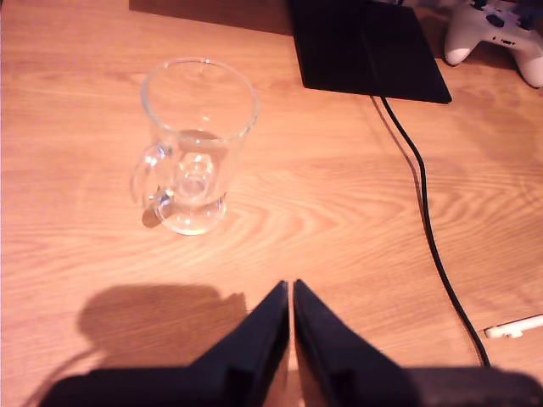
Depth reading at the surface at 397,41?
[a] 0.282 m
[b] 0.092 m
[c] 0.494 m
[d] 0.161 m
Answer:
[c] 0.494 m
Which is closest to the camera between the surface at 519,100 and the surface at 243,284?
[a] the surface at 519,100
[b] the surface at 243,284
Answer:
[b] the surface at 243,284
Depth reading at the surface at 282,260?
[a] 0.299 m
[b] 0.644 m
Answer:
[a] 0.299 m
am i right that the surface at 527,304 is further from camera than the surface at 133,203
[a] No
[b] Yes
Answer:
[b] Yes
distance camera the surface at 222,40
[a] 0.419 m
[b] 0.831 m
[c] 1.649 m
Answer:
[a] 0.419 m
The surface at 519,100 and the surface at 133,203: distance?
[a] 1.041 m
[b] 0.496 m
[c] 2.186 m
Answer:
[b] 0.496 m
How far are the surface at 243,284 and the surface at 222,40 from each other?
[a] 0.411 m
[b] 0.279 m
Answer:
[b] 0.279 m
Find the distance between the surface at 527,304 and the surface at 282,260.
[a] 0.221 m
[b] 0.360 m
[c] 0.136 m
[d] 0.585 m
Answer:
[a] 0.221 m
